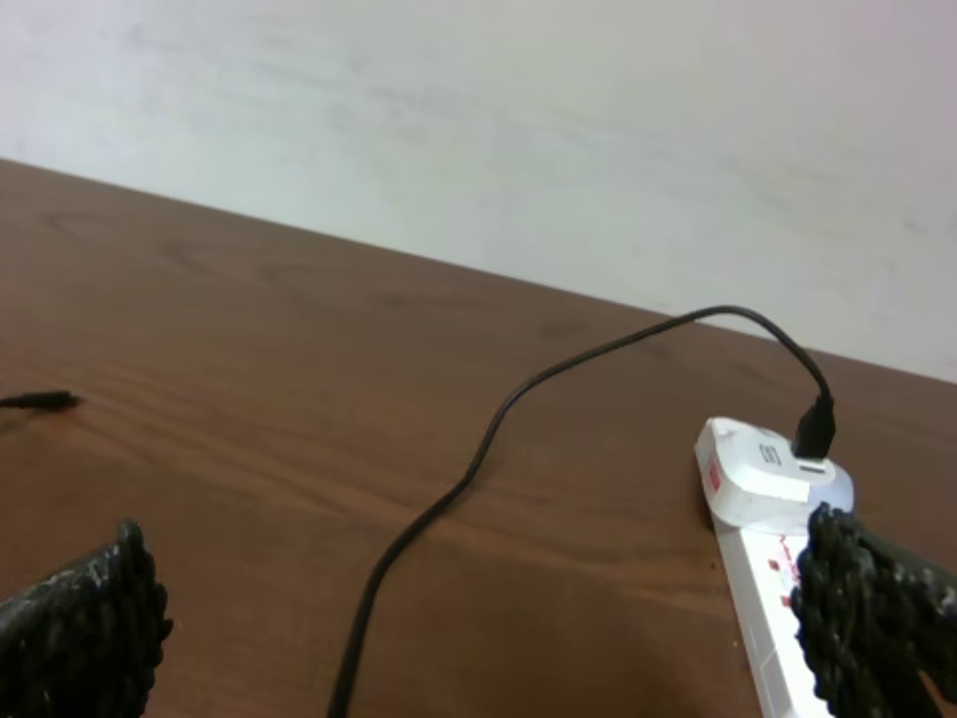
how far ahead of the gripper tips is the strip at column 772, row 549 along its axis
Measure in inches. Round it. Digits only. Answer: 7
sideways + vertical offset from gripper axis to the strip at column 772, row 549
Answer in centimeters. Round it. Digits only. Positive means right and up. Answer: [15, -15]
